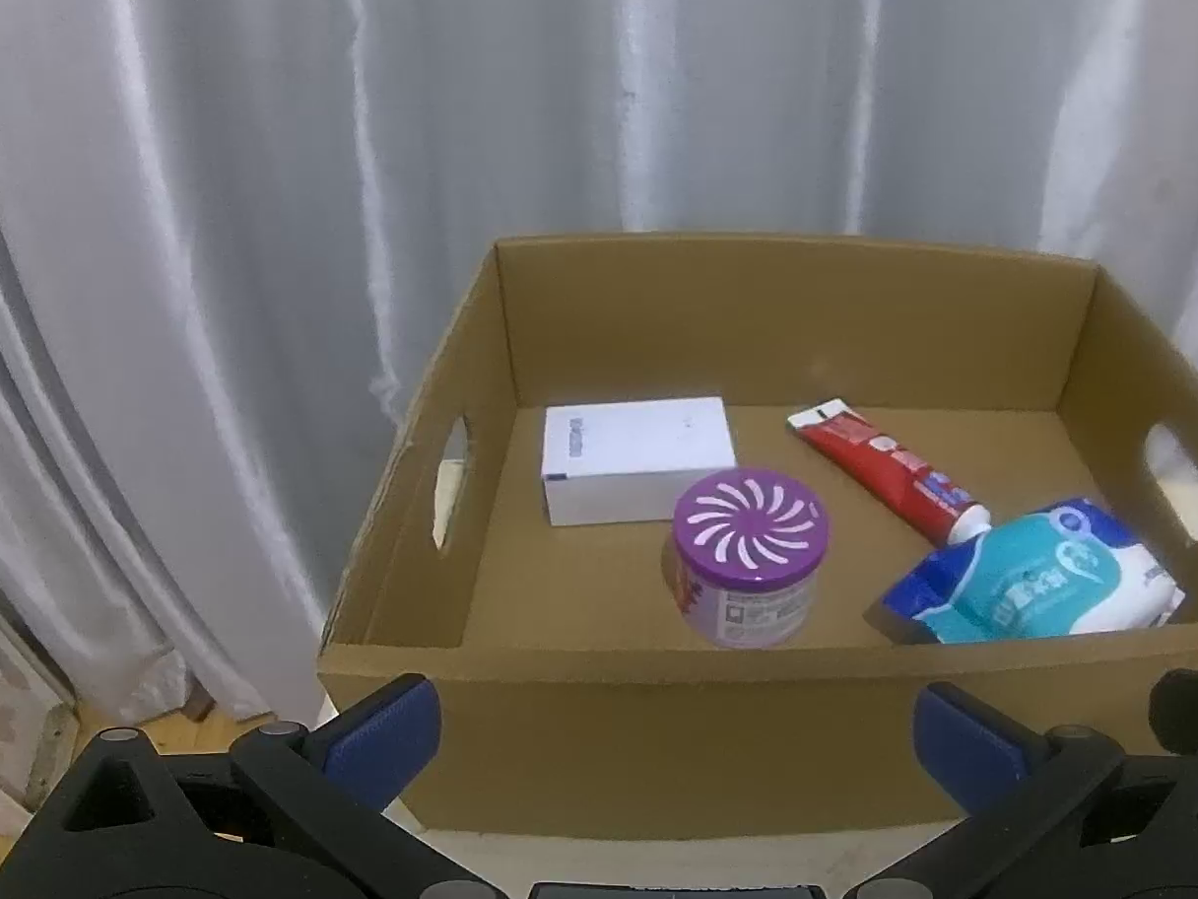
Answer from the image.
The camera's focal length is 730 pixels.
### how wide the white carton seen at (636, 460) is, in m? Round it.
Somewhere near 0.09 metres.

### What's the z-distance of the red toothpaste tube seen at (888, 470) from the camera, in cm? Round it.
That's 35 centimetres.

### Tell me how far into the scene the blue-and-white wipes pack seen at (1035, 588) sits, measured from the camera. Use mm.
Maybe 253 millimetres.

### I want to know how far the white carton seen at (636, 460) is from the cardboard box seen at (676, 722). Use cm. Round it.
Around 16 centimetres, point to point.

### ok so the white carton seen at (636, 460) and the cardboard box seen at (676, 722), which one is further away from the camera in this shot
It's the white carton.

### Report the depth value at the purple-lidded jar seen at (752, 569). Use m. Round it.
The depth is 0.26 metres.

